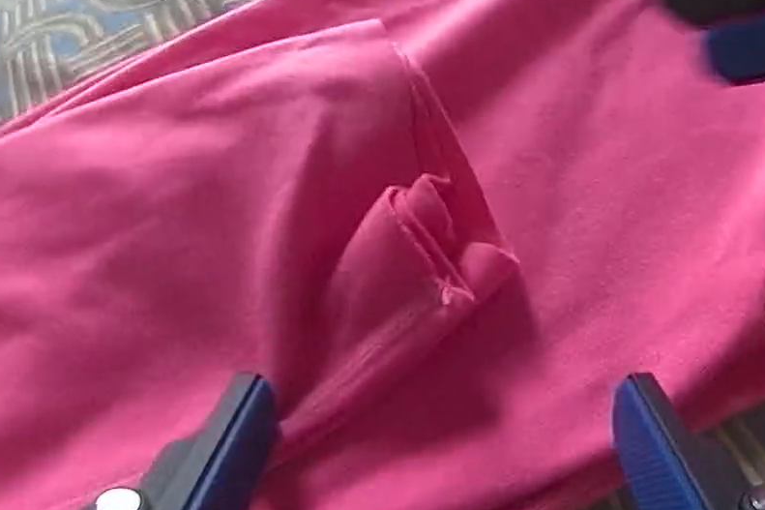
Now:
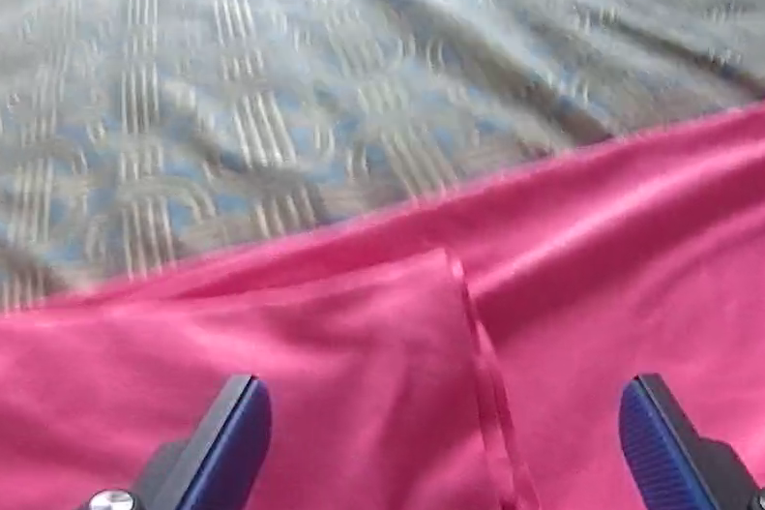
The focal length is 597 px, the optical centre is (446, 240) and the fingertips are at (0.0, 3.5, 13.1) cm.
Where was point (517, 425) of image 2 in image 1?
[475, 167]
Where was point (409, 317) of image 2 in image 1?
[321, 66]
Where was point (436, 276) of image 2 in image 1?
[352, 32]
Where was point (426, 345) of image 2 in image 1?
[345, 89]
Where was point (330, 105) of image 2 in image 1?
out of view
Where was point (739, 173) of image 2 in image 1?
out of view
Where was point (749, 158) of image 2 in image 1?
out of view
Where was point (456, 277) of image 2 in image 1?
[377, 29]
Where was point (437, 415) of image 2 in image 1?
[369, 170]
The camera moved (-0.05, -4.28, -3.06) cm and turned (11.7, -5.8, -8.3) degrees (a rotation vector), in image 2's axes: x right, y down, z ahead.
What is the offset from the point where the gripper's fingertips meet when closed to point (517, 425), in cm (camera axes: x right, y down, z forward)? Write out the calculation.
In image 1: (475, 167)
Lens distortion: small
Corrected for the turn = (475, 167) rotated by (-11.7, 5.8, 8.3) degrees = (537, 298)
Parallax in y = 298 - 425 = -127 px
Pixels from centre = 298 - 240 = 58 px
Depth = (focal length * move down - pixels from centre * move ahead) / parallax = (597 * (-4.28) - 58 * (-3.06)) / (-127) = (-2555.16 - (-177.48)) / (-127) = -2377.68 / (-127) = 18.7 cm
Right of the camera: about 2.3 cm
Down from the camera: about 6.0 cm
From the fingertips = (right, down, depth) - fingertips = (2.3, 6.0, 18.7) - (0.0, 3.5, 13.1) = (2.3, 2.5, 5.6) cm
Is that point where the fingertips would close? no
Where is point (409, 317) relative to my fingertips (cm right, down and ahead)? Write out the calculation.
In image 1: (321, 66)
Lens distortion: small
Corrected for the turn = (321, 66) rotated by (-11.7, 5.8, 8.3) degrees = (403, 183)
Parallax in y = 183 - 317 = -134 px
Pixels from centre = 183 - 240 = -57 px
Depth = (focal length * move down - pixels from centre * move ahead) / parallax = (597 * (-4.28) - (-57) * (-3.06)) / (-134) = (-2555.16 - 174.42) / (-134) = -2729.58 / (-134) = 20.4 cm
Right of the camera = (x - centre x) * depth / focal length = (409 - 446) * 20.4 / 597 = -1.3 cm
Down from the camera = (y - centre y) * depth / focal length = (317 - 240) * 20.4 / 597 = 2.6 cm
From the fingertips = (right, down, depth) - fingertips = (-1.3, 2.6, 20.4) - (0.0, 3.5, 13.1) = (-1.3, -0.9, 7.3) cm
Is that point where the fingertips would close? no
